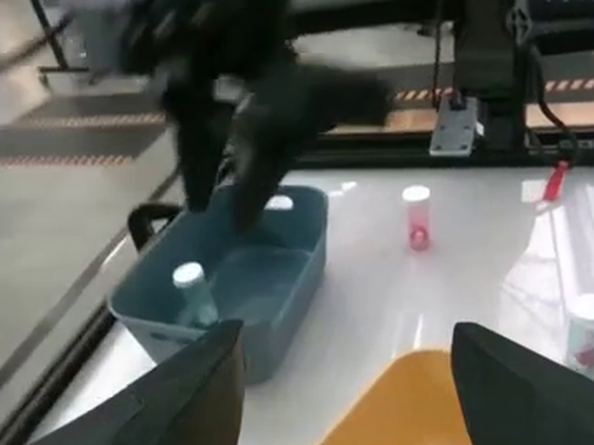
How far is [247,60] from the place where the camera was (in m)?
0.28

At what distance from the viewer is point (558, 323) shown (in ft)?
1.44

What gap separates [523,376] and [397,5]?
0.92 m

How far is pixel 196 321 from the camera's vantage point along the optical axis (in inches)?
20.18

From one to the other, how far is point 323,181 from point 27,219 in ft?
7.90

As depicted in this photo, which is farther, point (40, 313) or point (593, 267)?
point (40, 313)

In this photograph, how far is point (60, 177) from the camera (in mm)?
2988

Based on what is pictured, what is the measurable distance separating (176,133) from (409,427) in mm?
243

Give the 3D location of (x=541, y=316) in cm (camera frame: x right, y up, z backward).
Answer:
(20.8, -8.0, -44.7)

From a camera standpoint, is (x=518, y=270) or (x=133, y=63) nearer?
(x=133, y=63)

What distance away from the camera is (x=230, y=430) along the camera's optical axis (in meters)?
0.09

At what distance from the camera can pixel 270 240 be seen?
0.58m

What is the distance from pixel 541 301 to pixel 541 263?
5.2 centimetres

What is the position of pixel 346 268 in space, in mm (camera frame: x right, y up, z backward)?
(51, -48, -548)

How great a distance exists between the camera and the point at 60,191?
9.363 ft

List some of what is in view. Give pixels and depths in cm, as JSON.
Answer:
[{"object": "dark teal tub", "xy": [265, 285], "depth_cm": 54.1}]

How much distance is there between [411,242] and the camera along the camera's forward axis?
1.813 ft

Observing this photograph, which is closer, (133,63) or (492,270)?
(133,63)
